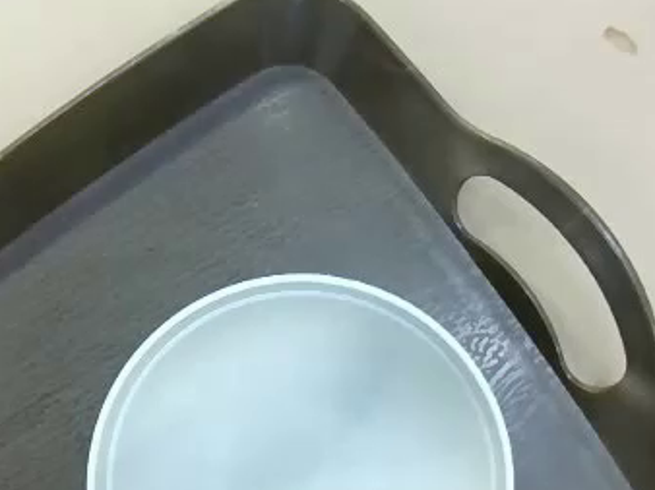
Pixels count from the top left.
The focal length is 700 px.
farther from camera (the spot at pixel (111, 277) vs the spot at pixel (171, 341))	spot at pixel (111, 277)
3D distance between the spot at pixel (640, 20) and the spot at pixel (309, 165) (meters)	0.16
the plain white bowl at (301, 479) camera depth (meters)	0.22
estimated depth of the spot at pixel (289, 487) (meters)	0.22
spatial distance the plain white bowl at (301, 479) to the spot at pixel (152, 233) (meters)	0.10
